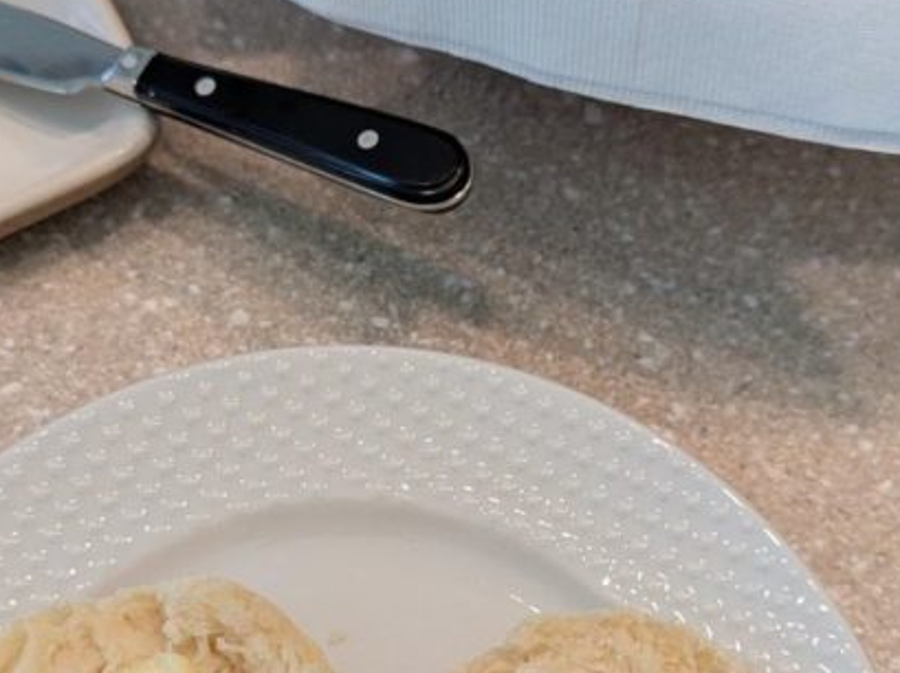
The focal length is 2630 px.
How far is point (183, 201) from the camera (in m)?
0.55
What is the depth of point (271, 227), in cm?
54.4
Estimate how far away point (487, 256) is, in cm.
54.1
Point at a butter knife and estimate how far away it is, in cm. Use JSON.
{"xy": [170, 86], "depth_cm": 52.7}
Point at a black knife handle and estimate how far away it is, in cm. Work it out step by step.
Pixel: (311, 133)
Opposite edges: (139, 73), (469, 181)
Apparent span = √((469 − 139)² + (181 − 73)²) = 347 px
Real span ≈ 6.8 cm
Depth = focal length × real span ÷ apparent span = 2630 × 6.8 ÷ 347 = 51.5 cm
